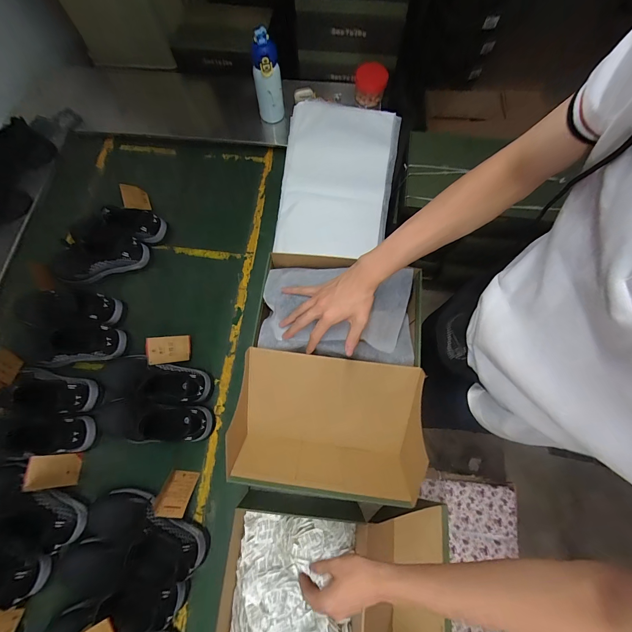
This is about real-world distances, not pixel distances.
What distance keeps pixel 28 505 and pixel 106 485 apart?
0.154 metres

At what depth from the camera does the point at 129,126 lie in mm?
1363

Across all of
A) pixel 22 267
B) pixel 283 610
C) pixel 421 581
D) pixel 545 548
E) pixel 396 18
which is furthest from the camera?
pixel 545 548

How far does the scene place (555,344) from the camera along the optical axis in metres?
0.341

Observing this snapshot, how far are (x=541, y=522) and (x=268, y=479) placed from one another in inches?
55.83

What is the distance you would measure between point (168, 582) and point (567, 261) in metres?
0.895

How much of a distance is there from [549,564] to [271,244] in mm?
868

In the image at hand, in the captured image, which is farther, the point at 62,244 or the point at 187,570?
the point at 62,244

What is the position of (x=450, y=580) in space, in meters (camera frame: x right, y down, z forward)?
(0.165, 0.326, 0.365)

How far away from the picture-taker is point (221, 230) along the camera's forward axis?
1.082m

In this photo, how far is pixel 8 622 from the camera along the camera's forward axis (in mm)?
623

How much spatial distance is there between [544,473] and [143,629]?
1529mm

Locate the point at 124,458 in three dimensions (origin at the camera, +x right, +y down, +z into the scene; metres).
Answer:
(-0.502, 0.373, 0.779)

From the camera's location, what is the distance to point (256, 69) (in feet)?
2.815

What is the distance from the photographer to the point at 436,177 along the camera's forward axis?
1.020 meters

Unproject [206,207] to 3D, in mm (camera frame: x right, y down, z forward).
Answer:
(-387, -382, 1046)

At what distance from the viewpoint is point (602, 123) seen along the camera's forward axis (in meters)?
0.275

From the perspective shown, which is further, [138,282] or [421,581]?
[138,282]

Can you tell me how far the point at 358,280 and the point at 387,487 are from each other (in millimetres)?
352

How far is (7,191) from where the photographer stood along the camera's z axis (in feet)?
2.922

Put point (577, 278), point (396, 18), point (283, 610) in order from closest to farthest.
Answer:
point (577, 278)
point (283, 610)
point (396, 18)

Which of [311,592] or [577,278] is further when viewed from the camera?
[311,592]

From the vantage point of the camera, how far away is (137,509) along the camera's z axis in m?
0.669
